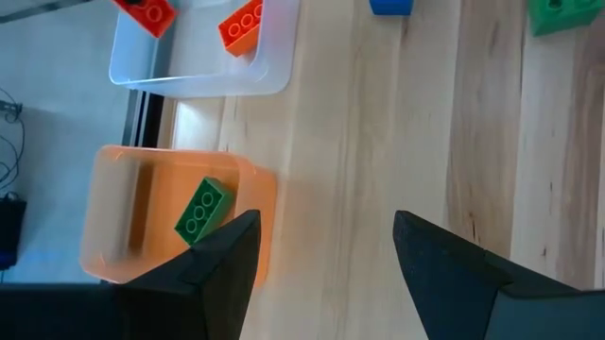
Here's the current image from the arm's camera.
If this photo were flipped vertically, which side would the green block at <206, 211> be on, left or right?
left

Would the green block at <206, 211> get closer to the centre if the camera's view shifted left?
yes

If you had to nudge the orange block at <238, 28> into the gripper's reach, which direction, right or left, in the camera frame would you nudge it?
right

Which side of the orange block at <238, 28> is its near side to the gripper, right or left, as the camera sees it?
right

